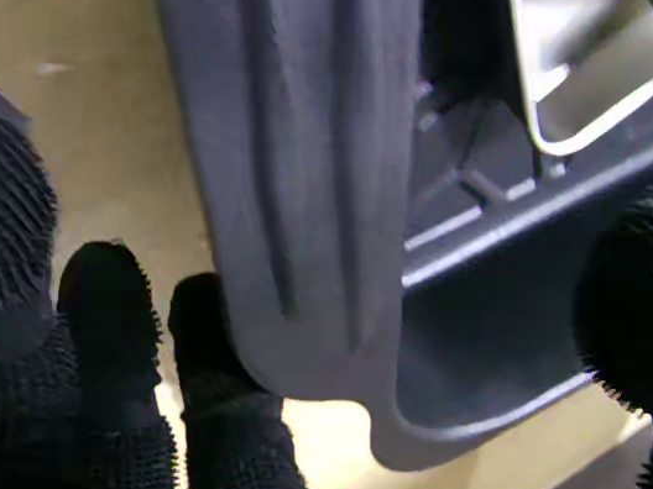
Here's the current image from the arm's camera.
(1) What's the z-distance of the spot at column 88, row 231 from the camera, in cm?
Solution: about 15.8 cm
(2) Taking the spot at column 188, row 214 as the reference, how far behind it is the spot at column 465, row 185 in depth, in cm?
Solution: about 3.7 cm
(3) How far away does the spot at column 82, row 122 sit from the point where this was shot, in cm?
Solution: about 14.1 cm
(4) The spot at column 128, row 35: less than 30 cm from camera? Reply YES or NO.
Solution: YES
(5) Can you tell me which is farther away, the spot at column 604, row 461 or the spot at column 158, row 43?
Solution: the spot at column 604, row 461
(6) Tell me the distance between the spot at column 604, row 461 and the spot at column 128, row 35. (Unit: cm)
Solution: about 51.7 cm
